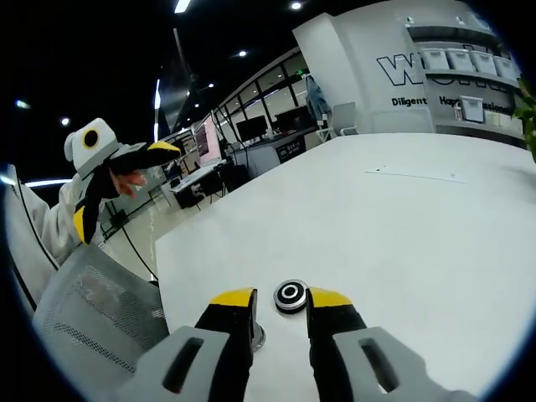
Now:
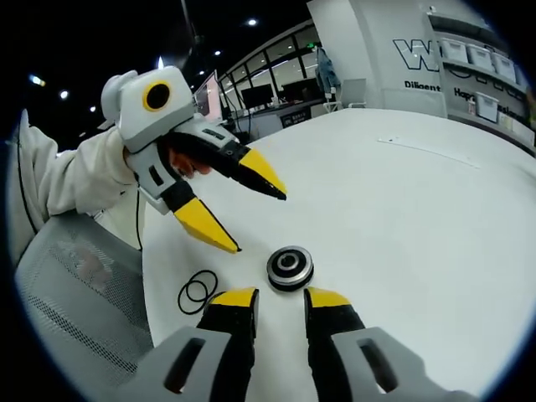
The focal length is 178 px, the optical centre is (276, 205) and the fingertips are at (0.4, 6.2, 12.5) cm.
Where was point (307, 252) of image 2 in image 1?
[305, 283]
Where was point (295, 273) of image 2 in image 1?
[296, 300]
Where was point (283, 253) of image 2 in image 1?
[286, 285]
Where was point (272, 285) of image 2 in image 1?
[278, 309]
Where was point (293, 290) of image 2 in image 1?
[295, 313]
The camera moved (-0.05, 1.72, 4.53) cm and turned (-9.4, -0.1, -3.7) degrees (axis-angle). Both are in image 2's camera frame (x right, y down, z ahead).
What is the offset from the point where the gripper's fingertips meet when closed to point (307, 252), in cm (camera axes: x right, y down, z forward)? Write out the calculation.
Match in image 1: (305, 283)
Lens distortion: small
With the camera's turn undone = (305, 283) rotated by (9.4, 0.1, 3.7) degrees = (300, 252)
Shift in x = 300 - 307 = -7 px, too small to triangulate
Estimated depth ~ 15.4 cm
Right of the camera ~ 2.8 cm
Down from the camera ~ 4.2 cm
From the fingertips = (right, down, depth) - fingertips = (2.8, 4.2, 15.4) - (0.4, 6.2, 12.5) = (2.4, -2.0, 2.9) cm
Is that point where the fingertips would close? no
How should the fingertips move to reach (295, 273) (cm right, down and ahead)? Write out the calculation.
Match in image 1: (296, 300)
Lens distortion: too large to triangulate
Estimated depth ~ 14.0 cm
Right of the camera ~ 1.6 cm
Down from the camera ~ 5.7 cm
From the fingertips = (right, down, depth) - fingertips = (1.6, 5.7, 14.0) - (0.4, 6.2, 12.5) = (1.2, -0.5, 1.5) cm
Is that point where the fingertips would close? maybe
